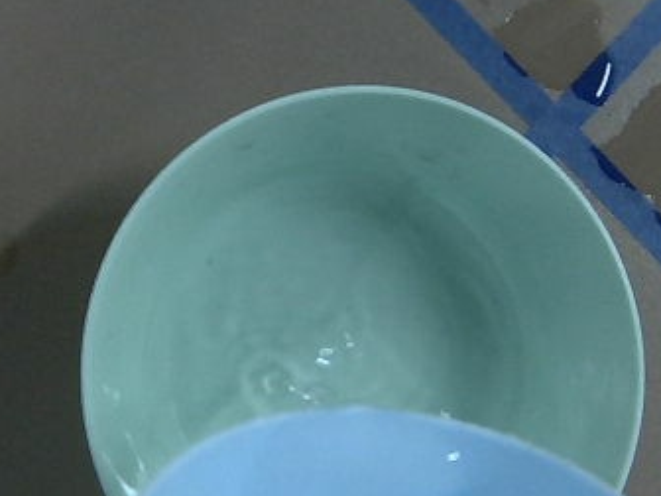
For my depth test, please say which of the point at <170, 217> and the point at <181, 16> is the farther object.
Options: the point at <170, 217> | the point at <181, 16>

the point at <181, 16>

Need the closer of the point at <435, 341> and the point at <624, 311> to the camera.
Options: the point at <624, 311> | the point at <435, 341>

the point at <624, 311>

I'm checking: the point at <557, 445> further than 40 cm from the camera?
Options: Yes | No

No

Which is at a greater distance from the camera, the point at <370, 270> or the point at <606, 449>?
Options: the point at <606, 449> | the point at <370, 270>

the point at <370, 270>

